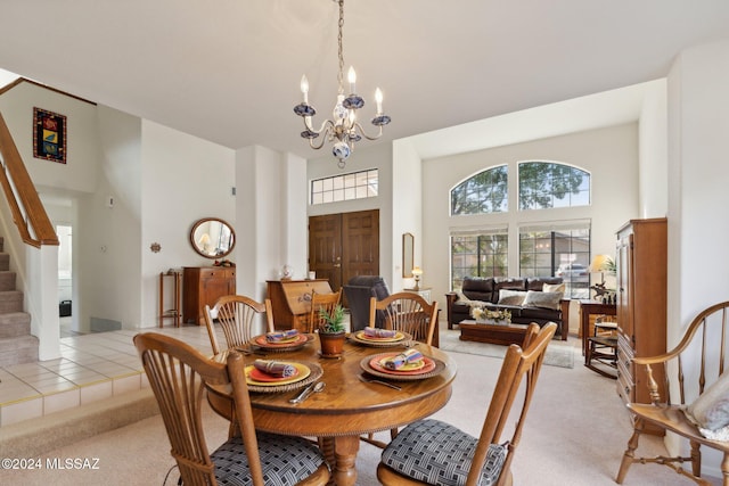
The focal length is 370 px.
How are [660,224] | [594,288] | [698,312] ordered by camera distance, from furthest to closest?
[594,288] → [660,224] → [698,312]

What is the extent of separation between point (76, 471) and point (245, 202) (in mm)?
2556

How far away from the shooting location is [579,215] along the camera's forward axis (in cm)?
632

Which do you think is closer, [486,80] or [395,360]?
[395,360]

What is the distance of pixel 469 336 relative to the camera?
539 cm

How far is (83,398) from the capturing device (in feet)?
8.80

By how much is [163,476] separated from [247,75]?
244cm

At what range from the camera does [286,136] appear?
3.57 meters

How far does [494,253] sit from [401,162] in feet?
8.33

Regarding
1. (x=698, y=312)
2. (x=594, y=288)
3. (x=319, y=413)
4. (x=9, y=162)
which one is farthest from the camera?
(x=594, y=288)

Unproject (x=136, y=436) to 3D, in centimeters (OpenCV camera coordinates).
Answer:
(-154, 131, 248)

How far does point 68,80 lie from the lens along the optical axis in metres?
2.47

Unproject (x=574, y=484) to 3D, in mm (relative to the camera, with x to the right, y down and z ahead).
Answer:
(1109, 1275, 1939)

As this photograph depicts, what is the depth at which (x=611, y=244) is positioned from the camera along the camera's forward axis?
19.8 feet

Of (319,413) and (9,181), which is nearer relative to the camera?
(319,413)

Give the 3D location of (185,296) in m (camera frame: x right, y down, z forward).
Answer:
(-2.89, 0.86, 5.92)

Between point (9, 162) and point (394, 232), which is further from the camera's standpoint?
point (394, 232)

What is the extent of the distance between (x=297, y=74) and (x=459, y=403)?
2.79 m

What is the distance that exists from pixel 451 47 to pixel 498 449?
6.70ft

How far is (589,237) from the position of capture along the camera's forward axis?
625 centimetres

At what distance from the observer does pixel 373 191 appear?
7020 millimetres

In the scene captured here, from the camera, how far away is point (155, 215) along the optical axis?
5.76m

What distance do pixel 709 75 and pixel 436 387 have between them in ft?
7.80
